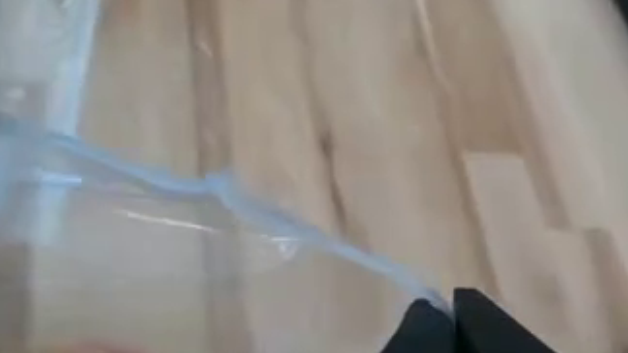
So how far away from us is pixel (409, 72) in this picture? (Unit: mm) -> roughly 393 millimetres
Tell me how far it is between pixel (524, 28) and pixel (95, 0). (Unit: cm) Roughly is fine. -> roughly 28 centimetres
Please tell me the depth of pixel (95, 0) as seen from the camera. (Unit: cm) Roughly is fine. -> roughly 36 centimetres
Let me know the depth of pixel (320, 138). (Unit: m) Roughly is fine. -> roughly 0.35 metres
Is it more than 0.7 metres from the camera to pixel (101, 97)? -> no
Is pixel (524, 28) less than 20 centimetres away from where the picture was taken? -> no
